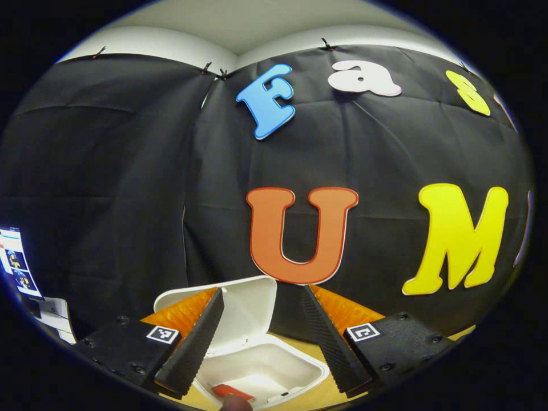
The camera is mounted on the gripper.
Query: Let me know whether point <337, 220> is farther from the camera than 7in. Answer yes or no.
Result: Yes.
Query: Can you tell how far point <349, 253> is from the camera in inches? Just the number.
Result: 16.0
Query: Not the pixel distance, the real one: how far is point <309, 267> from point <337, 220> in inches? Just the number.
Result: 6.3
